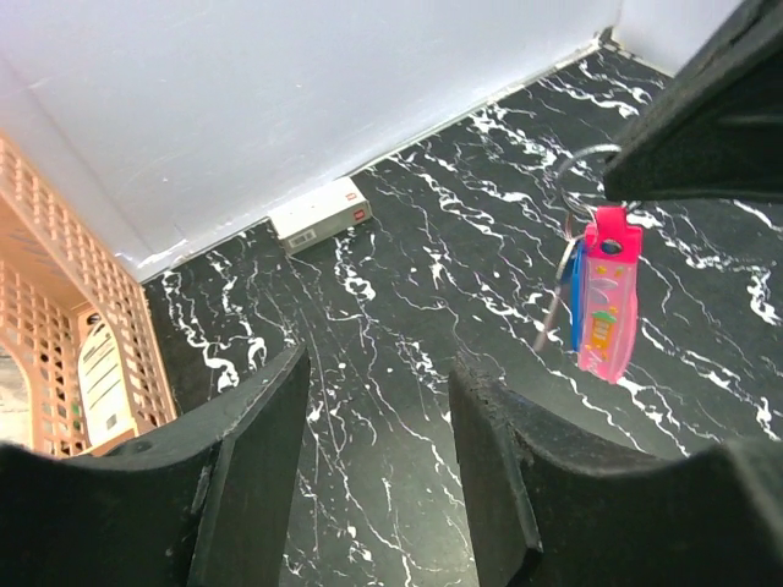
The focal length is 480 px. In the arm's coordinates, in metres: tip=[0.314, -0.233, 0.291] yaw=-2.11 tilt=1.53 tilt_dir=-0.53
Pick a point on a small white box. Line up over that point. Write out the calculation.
Small white box: at (335, 207)
Spot straight below the gripper: (437, 541)
Gap right in the image: about -0.096 m
Gap up in the image: about 0.357 m
Image right, in the arm's axes = (cos(yaw), sin(yaw)) = (cos(-2.11), sin(-2.11)) = (-0.513, -0.858)
Image up, in the arm's axes = (-sin(yaw), cos(yaw)) = (0.858, -0.513)
Move = gap right * image right + gap up * image up = -0.096 * (-0.513, -0.858) + 0.357 * (0.858, -0.513) = (0.356, -0.101) m
Target = tip + move = (0.314, -0.233) + (0.356, -0.101) = (0.670, -0.334) m
Distance to move = sqrt(0.356^2 + (-0.101)^2) = 0.370 m
Lined up before the move (within 0.02 m)? 0.370 >= 0.02, so no
